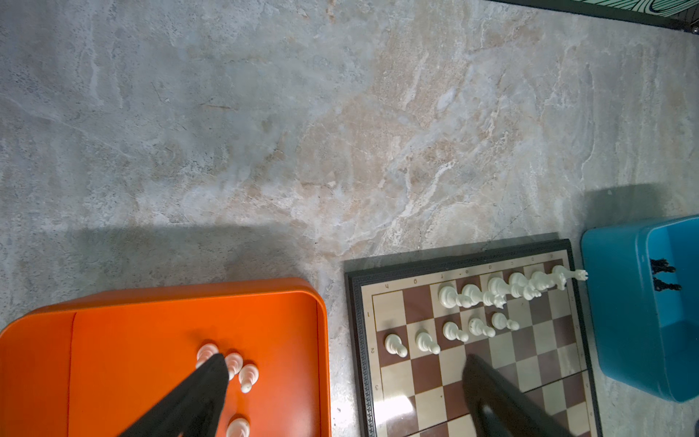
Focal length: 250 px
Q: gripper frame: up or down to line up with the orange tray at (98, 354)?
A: Down.
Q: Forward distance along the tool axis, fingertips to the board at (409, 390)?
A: 80 millimeters.
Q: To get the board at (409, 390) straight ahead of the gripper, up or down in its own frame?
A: Down.
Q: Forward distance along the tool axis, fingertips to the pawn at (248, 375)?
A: 68 millimeters.
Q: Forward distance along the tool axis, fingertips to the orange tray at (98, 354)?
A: 66 millimeters.
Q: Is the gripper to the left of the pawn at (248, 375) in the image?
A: No.
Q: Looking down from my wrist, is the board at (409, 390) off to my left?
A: No.
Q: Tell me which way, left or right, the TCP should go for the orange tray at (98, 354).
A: Left.
